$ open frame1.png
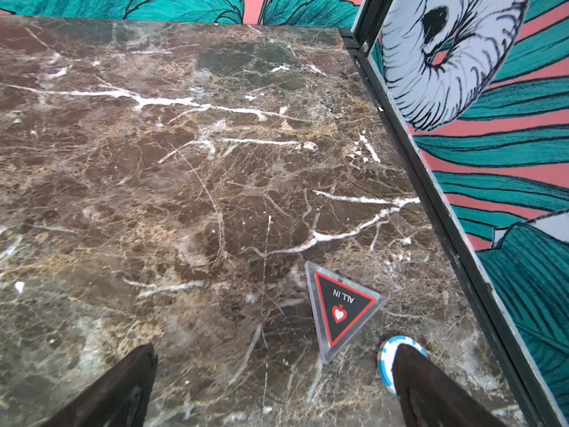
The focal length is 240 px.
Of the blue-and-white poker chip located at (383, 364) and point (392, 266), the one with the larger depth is point (392, 266).
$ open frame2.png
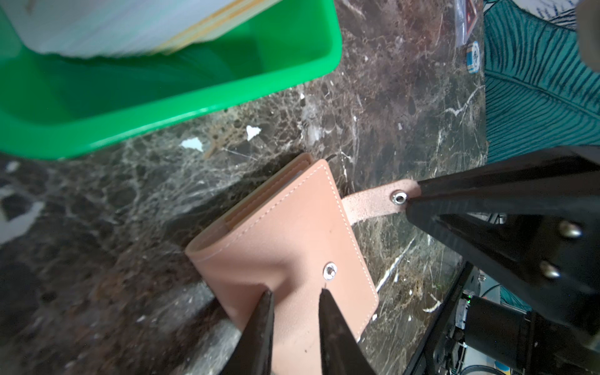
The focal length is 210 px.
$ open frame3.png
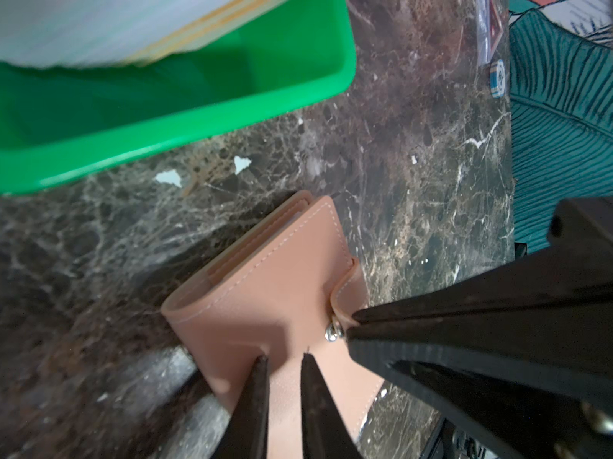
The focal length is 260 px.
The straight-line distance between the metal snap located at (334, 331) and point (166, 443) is 2.9in.
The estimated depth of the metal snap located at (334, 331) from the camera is 4.6in.
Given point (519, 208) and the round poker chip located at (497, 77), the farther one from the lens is point (519, 208).
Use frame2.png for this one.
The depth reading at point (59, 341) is 2.6in.
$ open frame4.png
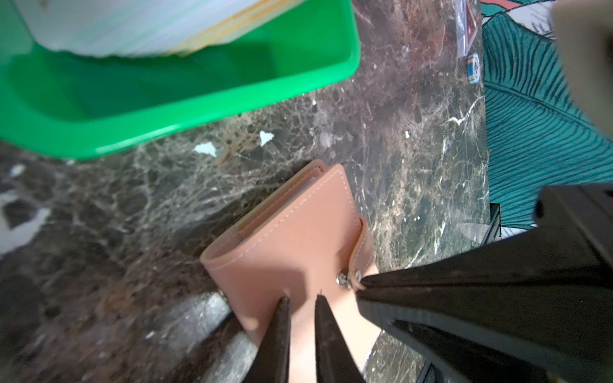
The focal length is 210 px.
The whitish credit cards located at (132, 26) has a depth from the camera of 2.2in.
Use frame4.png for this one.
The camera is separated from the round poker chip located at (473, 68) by 12.4in.
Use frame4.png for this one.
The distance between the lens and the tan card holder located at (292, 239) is 3.7in.
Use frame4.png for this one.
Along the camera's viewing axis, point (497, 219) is 18.5in out.
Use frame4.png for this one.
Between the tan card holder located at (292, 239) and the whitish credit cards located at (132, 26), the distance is 3.2in.
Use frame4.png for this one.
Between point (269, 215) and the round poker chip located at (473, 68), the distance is 15.1in.
